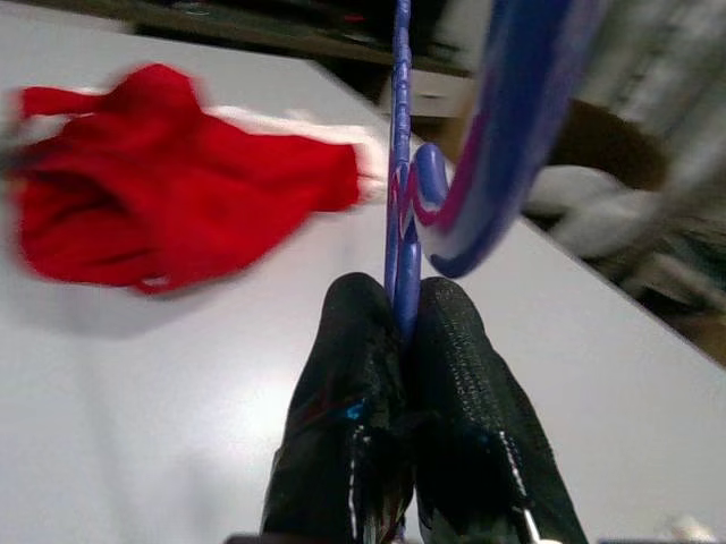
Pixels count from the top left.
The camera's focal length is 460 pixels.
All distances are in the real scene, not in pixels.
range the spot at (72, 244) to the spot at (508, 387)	32 centimeters
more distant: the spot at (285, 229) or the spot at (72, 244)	the spot at (285, 229)
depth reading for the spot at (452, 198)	6 centimeters
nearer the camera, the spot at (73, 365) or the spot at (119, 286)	the spot at (73, 365)
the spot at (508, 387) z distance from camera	6 centimeters
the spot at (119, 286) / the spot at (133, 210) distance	6 centimeters
